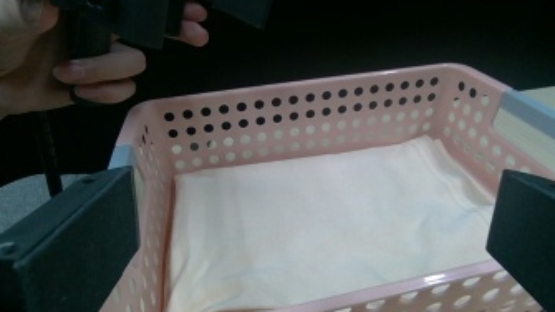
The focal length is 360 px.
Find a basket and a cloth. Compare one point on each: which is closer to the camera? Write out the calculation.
Basket: at (463, 306), depth ≈ 16.7 cm
Cloth: at (299, 229), depth ≈ 28.0 cm
Compare the depths: 16.7 < 28.0
Closer to the camera: basket
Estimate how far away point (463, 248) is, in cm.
23.4
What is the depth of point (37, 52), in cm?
22.0
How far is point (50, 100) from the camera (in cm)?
24.0
